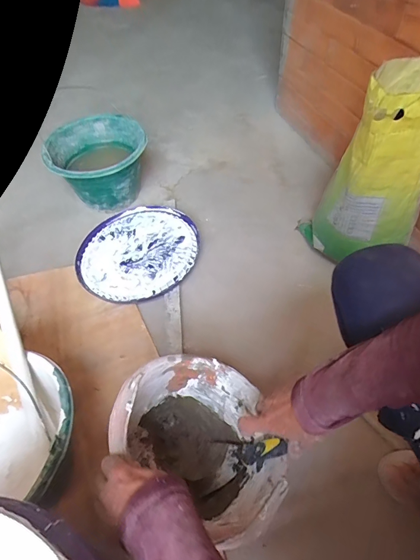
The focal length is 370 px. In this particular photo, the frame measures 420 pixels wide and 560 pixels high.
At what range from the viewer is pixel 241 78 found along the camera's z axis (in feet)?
3.781

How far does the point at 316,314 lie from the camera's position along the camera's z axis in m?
0.776

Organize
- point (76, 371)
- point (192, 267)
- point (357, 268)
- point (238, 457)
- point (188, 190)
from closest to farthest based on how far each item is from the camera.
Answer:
point (357, 268), point (238, 457), point (76, 371), point (192, 267), point (188, 190)

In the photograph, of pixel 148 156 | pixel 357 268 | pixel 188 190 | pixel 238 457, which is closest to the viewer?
pixel 357 268

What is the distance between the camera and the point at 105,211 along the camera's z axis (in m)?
0.964

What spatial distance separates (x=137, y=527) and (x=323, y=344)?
50.9 cm

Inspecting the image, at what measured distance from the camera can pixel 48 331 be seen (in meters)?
0.781

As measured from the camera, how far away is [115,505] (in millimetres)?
349

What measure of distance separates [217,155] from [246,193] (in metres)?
0.162

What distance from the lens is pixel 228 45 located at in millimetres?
1144

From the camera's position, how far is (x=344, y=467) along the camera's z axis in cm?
62.0

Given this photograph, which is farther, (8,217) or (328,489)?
(8,217)

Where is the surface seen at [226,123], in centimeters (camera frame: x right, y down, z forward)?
(5.0, -48.2, 113.1)

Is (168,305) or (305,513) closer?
(305,513)

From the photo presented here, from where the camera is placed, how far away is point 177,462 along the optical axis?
596 mm

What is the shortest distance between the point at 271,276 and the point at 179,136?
526 mm

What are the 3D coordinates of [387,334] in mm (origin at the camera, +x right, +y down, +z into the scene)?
(181, 56, 376)

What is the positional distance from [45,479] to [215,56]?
122.5cm

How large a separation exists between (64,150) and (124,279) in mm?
401

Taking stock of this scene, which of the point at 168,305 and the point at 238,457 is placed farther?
the point at 168,305

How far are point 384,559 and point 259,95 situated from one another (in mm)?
1140

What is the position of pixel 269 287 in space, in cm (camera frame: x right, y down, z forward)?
(13.3, 1.7, 82.3)

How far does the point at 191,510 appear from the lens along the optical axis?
1.102ft
